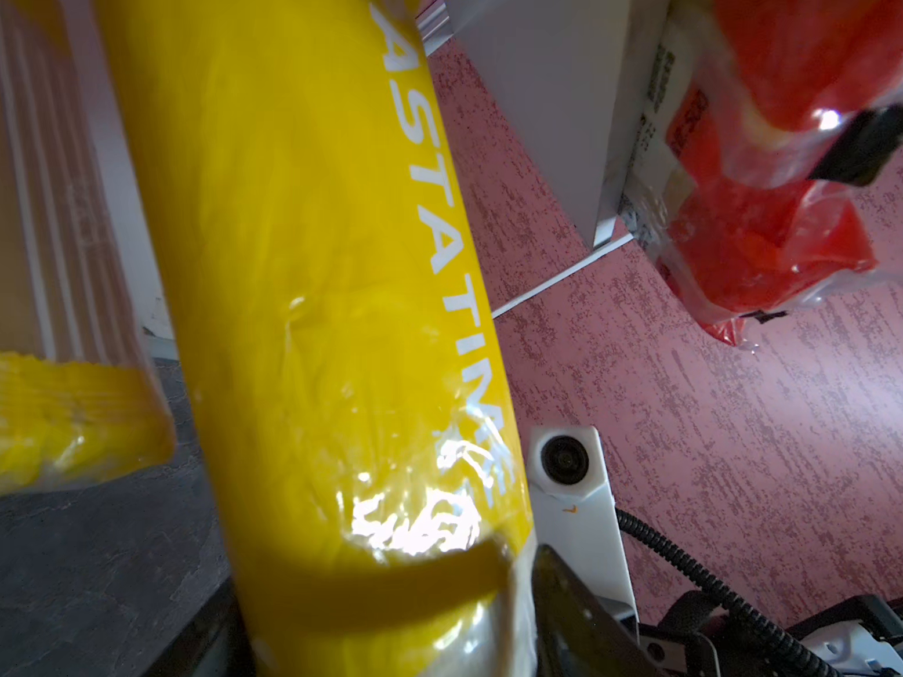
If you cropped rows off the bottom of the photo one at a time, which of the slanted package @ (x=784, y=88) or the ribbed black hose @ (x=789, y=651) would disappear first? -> the ribbed black hose
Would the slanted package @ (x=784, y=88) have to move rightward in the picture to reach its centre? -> no
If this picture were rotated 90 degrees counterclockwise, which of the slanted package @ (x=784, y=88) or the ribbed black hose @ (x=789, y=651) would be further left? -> the slanted package
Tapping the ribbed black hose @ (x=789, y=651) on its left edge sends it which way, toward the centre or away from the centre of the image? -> away from the centre
